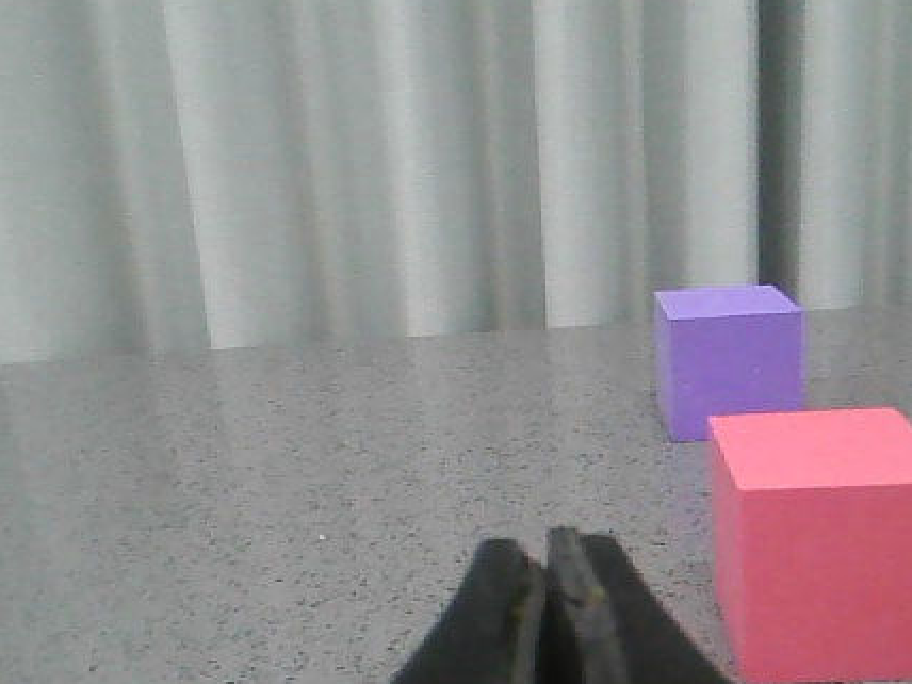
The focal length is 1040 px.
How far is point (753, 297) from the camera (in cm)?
50.2
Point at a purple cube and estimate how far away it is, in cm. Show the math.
Pixel: (727, 342)
Opposite edges: (658, 366), (802, 357)
Size in the image = sqrt((802 - 658)**2 + (366 - 357)**2) = 144 px
Physical size ~ 6.6 cm
Depth = focal length * physical size / size in the image = 1040 * 6.6 / 144 = 47.7 cm
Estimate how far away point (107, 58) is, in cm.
68.3
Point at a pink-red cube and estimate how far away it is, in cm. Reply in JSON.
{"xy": [836, 506], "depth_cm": 28.1}
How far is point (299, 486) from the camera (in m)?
0.463
